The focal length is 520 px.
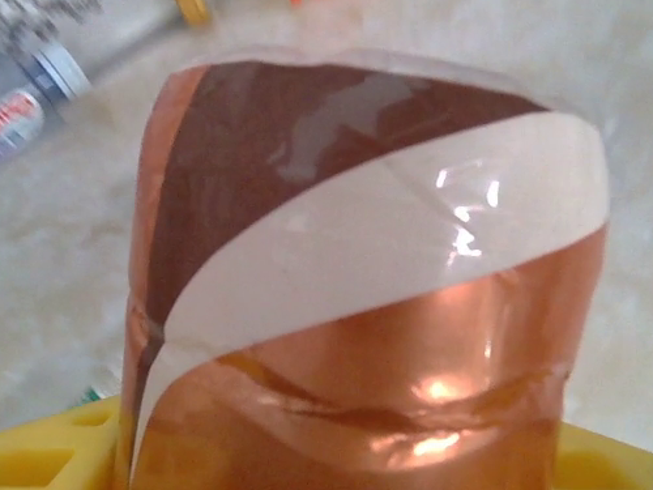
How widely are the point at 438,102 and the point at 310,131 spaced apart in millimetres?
16

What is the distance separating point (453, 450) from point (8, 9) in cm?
36.0

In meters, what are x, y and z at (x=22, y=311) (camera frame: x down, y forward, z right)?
(0.038, 0.279, -0.172)

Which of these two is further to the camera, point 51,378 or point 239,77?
point 51,378

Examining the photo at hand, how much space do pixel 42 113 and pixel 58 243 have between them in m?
0.081

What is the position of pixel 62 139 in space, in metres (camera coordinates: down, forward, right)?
(-0.071, 0.332, -0.178)

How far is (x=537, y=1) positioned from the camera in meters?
0.353

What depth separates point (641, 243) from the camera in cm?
27.3

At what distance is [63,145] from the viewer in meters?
0.329

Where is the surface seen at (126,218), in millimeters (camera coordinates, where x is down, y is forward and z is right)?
(-16, 301, -121)

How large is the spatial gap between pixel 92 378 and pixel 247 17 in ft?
0.875

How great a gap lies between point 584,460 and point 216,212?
0.194 ft

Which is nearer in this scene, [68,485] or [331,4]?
[68,485]

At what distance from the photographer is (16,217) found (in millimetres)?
307

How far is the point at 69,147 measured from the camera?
0.328 metres

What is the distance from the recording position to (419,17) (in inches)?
13.97

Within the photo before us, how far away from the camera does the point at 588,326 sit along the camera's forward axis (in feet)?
0.844

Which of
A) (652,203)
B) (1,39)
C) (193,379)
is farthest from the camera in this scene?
(1,39)

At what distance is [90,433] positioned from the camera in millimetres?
73

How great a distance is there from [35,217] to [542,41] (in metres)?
0.342

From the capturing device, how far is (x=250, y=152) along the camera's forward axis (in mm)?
60

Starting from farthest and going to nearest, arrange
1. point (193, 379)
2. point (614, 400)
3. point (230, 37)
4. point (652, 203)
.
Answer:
1. point (230, 37)
2. point (652, 203)
3. point (614, 400)
4. point (193, 379)

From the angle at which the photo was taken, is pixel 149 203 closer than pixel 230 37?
Yes
